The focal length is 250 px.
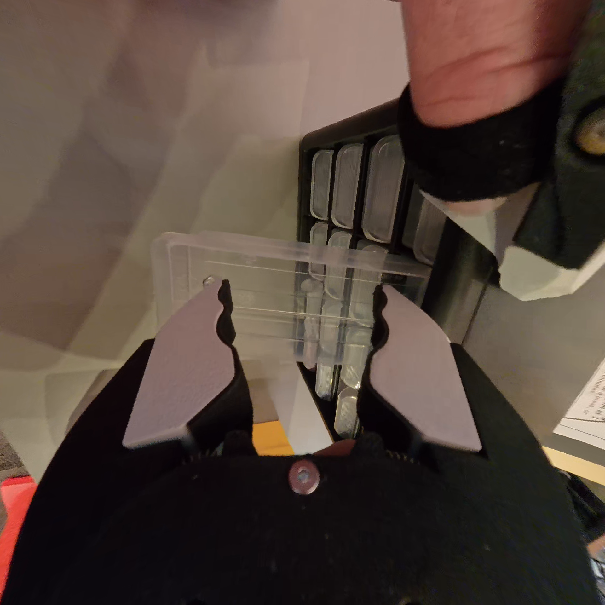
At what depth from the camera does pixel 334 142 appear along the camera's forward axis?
18.4 cm

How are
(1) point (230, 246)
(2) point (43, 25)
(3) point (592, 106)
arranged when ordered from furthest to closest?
(2) point (43, 25), (1) point (230, 246), (3) point (592, 106)

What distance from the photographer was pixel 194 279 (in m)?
0.127

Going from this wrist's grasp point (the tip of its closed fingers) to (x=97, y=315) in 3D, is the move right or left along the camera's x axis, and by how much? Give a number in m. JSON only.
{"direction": "left", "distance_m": 0.213}

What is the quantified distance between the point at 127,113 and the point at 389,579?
0.298 m

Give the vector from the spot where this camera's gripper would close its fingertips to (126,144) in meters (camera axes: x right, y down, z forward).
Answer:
(-0.147, -0.122, 0.069)

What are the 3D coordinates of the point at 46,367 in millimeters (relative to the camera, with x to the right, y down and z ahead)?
(-272, 69, 269)

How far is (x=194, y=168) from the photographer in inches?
9.23

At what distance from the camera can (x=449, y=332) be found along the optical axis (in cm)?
11.0

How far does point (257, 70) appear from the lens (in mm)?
218

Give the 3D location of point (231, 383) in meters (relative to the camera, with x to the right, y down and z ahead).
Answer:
(-0.020, 0.023, 0.072)

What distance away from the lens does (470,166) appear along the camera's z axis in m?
0.051

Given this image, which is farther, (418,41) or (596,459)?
(596,459)

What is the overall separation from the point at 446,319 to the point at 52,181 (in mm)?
304

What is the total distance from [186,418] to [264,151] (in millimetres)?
253

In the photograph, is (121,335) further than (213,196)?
Yes

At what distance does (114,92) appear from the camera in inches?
7.75

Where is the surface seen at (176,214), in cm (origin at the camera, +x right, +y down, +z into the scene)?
(-12.2, -8.5, 24.6)

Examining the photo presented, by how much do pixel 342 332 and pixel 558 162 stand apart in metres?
0.147

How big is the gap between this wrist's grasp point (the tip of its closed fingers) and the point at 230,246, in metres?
0.046

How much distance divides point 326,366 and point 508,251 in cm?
20.3

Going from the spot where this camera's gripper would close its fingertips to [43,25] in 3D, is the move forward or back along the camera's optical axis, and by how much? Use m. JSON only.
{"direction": "forward", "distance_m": 0.029}

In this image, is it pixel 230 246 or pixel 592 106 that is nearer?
pixel 592 106

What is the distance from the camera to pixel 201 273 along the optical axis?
0.130m

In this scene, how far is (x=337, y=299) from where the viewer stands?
203 mm

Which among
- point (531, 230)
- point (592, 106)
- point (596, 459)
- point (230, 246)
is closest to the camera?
point (592, 106)
